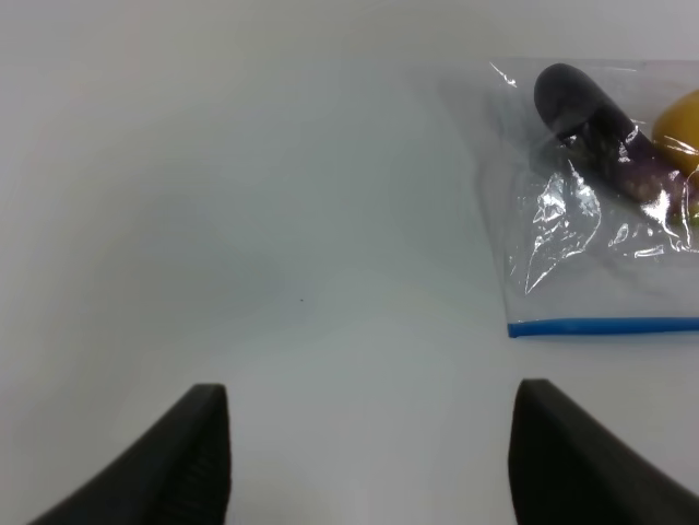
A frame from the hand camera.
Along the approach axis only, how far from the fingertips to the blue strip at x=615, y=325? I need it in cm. That'd be 24.4 centimetres.
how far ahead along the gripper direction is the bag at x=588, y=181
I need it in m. I'd say 0.346 metres.
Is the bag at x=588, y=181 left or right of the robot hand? Right, I think.
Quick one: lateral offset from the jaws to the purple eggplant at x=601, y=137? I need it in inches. That's 6.3 inches to the right.
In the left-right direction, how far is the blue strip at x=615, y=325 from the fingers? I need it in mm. 151 millimetres to the right, more or less.
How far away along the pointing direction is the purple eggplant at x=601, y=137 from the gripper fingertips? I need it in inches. Close to 13.2 inches.
